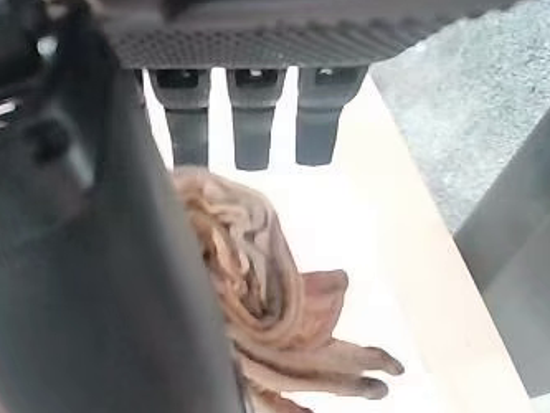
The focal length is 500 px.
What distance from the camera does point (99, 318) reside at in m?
0.063

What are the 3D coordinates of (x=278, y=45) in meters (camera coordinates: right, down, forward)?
(0.000, -0.023, 0.070)

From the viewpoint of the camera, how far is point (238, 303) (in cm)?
12.1

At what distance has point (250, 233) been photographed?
0.128 meters

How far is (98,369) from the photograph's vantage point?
0.067m

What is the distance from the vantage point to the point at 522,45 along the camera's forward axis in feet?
2.055

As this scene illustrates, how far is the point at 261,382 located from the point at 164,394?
54mm

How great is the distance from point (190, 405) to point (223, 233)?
0.050 metres

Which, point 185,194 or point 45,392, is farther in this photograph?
point 185,194

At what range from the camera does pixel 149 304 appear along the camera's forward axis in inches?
2.69

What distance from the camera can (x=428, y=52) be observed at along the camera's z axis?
74.8 centimetres

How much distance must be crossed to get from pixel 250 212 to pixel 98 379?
0.069 meters

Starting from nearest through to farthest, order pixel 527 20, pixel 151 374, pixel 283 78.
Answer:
pixel 151 374 → pixel 283 78 → pixel 527 20

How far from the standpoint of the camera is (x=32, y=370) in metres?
0.063

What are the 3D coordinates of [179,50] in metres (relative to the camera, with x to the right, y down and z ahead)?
(-0.014, -0.023, 0.071)

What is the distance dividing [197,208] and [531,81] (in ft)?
1.953

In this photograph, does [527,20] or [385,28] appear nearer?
[385,28]

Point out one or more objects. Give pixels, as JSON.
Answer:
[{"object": "cloth", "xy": [268, 303]}]
